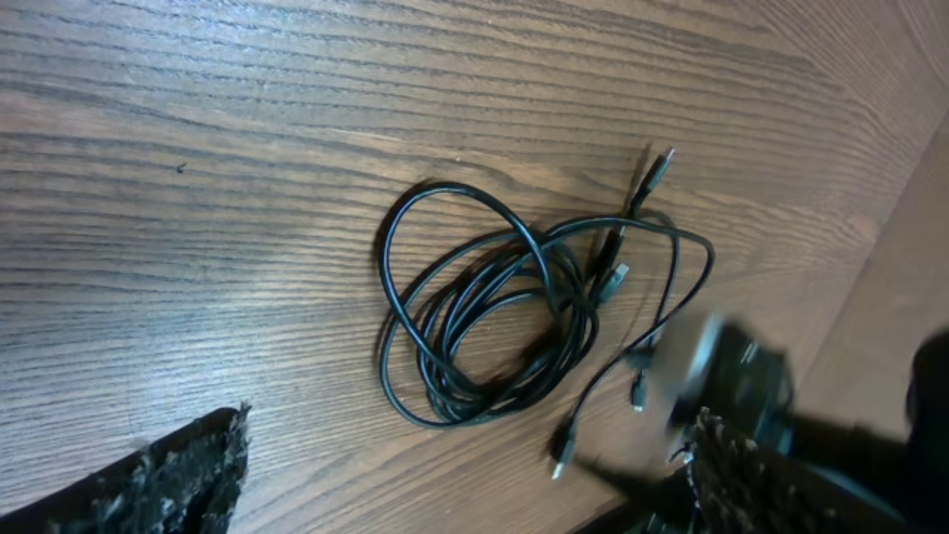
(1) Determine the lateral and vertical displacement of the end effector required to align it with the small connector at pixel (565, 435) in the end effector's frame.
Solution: Go 74 millimeters to the right and 225 millimeters down.
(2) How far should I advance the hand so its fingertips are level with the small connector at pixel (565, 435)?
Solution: Approx. 224 millimeters.
